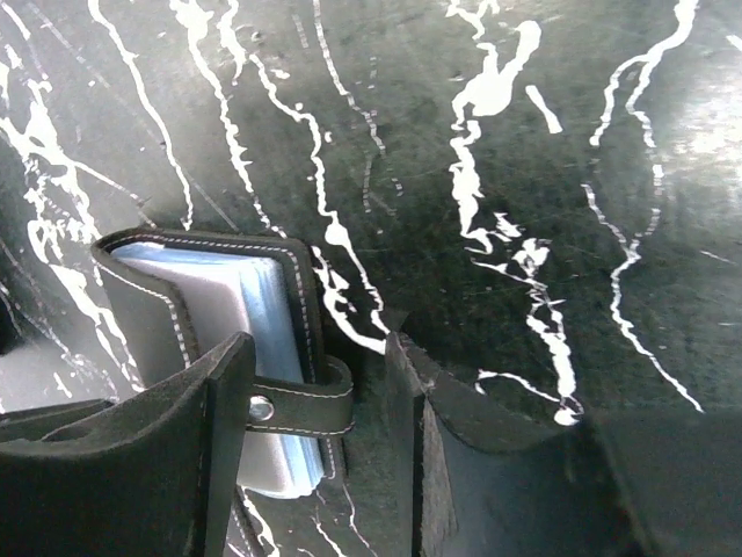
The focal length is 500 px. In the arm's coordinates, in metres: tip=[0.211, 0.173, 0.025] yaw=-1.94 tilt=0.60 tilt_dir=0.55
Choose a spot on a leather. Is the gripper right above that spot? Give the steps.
Leather: pixel (312, 405)
Spot straight below the gripper: (338, 319)
Error right in the image ≈ 0.004 m
Error up in the image ≈ -0.016 m
Image right, in the arm's axes = (cos(yaw), sin(yaw)) = (cos(-1.94), sin(-1.94)) = (-0.361, -0.933)
Image up, in the arm's axes = (-sin(yaw), cos(yaw)) = (0.933, -0.361)
Move = error right · image right + error up · image up = 0.004 · (-0.361, -0.933) + (-0.016) · (0.933, -0.361) = (-0.016, 0.002) m
New position = tip + move = (0.211, 0.173) + (-0.016, 0.002) = (0.195, 0.175) m
Length of the move = √((-0.016)² + 0.002²) = 0.016 m
Lined up (within 0.02 m)? 0.016 < 0.02, so yes
